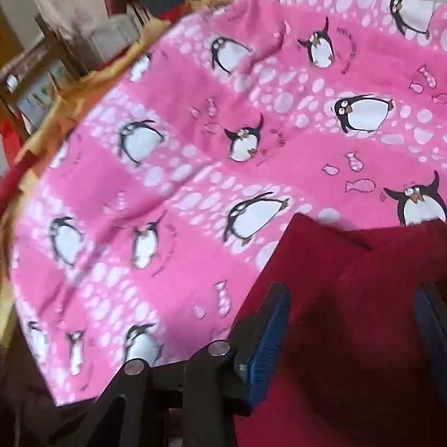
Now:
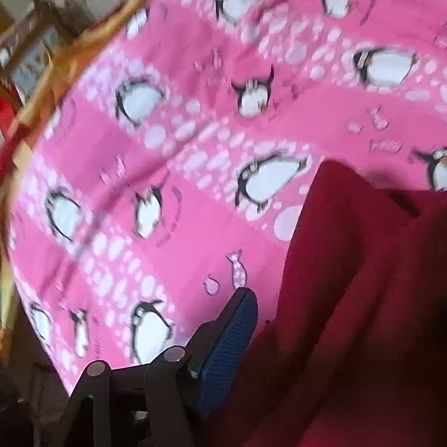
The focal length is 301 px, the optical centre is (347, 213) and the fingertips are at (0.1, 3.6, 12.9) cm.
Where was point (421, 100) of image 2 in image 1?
[396, 143]
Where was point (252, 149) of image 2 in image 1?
[241, 191]
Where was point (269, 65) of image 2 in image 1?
[259, 113]
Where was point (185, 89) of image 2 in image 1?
[182, 134]
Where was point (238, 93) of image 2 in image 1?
[230, 139]
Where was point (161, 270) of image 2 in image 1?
[154, 297]
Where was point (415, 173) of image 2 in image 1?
[386, 210]
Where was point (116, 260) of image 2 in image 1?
[113, 287]
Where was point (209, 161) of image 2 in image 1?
[202, 202]
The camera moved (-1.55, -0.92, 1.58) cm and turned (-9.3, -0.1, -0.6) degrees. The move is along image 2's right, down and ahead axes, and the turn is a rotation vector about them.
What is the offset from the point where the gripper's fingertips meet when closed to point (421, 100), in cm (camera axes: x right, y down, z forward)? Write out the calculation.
Match in image 1: (396, 143)
Lens distortion: too large to triangulate
Depth ~ 21.3 cm
Right of the camera ~ 5.7 cm
Down from the camera ~ -8.6 cm
From the fingertips = (right, down, depth) - fingertips = (5.7, -8.6, 21.3) - (0.1, 3.6, 12.9) = (5.6, -12.2, 8.4) cm
Between the fingers? no
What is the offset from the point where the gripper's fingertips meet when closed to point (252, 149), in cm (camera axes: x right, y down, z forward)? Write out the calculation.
Match in image 1: (241, 191)
Lens distortion: small
Without the rotation = (241, 191) rotated by (9.3, 0.1, 0.6) degrees = (239, 140)
Disparity in x = 239 - 252 = -13 px
Pixels from centre = 239 - 347 = -108 px
Depth = (focal length * move right - pixels from centre * move ahead) / disparity = (301 * (-1.55) - (-108) * 1.58) / (-13) = (-466.55 - (-170.64)) / (-13) = -295.91 / (-13) = 22.8 cm
Right of the camera ~ -7.6 cm
Down from the camera ~ -5.2 cm
From the fingertips = (right, down, depth) - fingertips = (-7.6, -5.2, 22.8) - (0.1, 3.6, 12.9) = (-7.7, -8.8, 9.9) cm
Between the fingers? no
